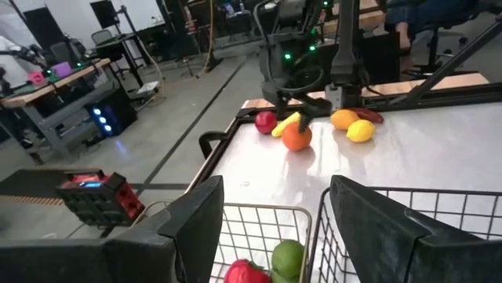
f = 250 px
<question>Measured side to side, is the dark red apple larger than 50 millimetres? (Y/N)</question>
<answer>Y.</answer>
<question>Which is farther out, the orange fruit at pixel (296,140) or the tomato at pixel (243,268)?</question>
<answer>The orange fruit.</answer>
